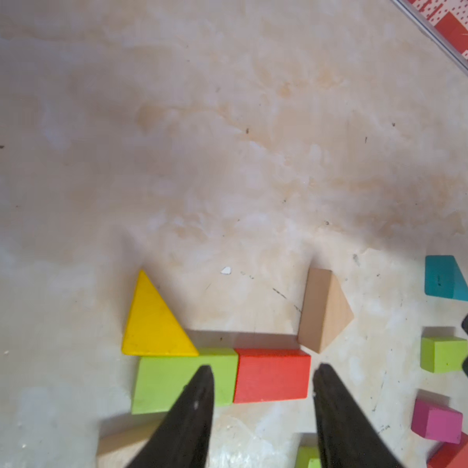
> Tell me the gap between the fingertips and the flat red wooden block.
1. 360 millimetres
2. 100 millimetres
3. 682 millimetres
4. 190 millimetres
2. 100 millimetres
